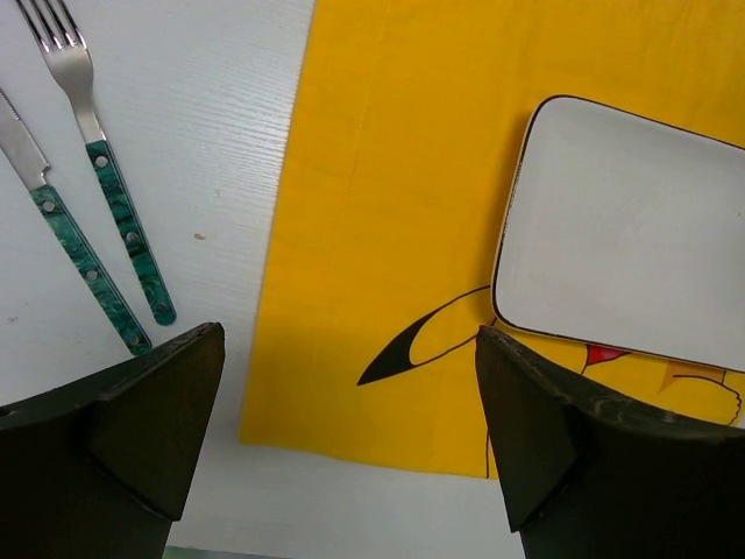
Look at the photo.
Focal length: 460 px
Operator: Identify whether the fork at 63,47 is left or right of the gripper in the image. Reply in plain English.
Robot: Measured against the claw, the fork at 63,47 lies left.
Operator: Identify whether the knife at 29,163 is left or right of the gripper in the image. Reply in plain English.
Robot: Measured against the claw, the knife at 29,163 lies left.
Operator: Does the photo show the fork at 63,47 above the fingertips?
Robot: Yes.
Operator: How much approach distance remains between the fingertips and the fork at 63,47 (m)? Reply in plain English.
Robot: The fork at 63,47 lies ahead of the gripper tips, along the gripper axis, by 0.189 meters.
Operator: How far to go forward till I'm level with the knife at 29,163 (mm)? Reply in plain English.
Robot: Only counting the approach direction, the knife at 29,163 is forward of the fingertip plane by 139 millimeters.
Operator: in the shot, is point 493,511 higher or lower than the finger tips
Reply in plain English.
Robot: Point 493,511 is lower in the shot.
